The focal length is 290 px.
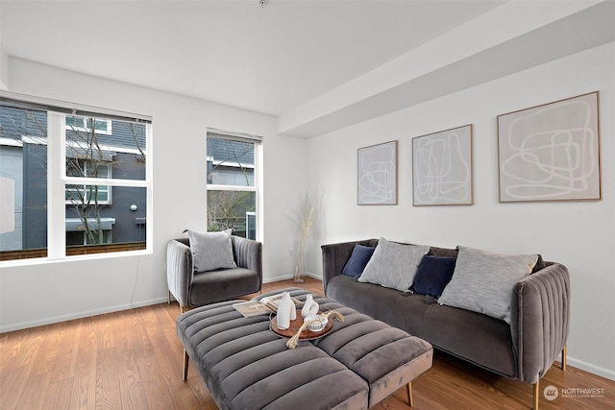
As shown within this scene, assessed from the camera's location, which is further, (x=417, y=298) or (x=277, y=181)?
(x=277, y=181)

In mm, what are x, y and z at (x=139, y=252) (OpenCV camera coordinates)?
(-2023, 568, 3461)

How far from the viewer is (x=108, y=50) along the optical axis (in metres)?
2.56

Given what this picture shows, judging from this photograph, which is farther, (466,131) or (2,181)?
(466,131)

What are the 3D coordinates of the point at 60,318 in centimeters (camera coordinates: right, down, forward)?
(-252, 116, 292)

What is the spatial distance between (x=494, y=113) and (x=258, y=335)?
2.67 meters

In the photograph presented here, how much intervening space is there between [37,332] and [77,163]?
5.63ft

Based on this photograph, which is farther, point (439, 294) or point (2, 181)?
point (439, 294)

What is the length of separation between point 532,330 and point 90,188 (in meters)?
4.14

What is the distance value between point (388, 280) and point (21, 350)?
10.3 feet

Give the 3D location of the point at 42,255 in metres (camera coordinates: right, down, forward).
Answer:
(-2.75, 0.53, 2.98)

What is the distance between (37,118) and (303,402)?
370 cm

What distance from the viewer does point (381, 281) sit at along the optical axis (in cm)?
268

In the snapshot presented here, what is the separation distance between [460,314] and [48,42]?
12.9 ft

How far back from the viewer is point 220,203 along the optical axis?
4125mm

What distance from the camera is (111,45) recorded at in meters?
2.49

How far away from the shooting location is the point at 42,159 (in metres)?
2.97

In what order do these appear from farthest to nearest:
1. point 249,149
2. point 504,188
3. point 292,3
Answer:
point 249,149 > point 504,188 > point 292,3

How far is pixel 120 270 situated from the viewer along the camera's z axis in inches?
128

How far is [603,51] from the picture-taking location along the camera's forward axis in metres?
2.02

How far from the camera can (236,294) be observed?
3186 millimetres

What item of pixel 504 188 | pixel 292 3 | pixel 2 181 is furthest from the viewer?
pixel 504 188

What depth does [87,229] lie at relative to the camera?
321 centimetres
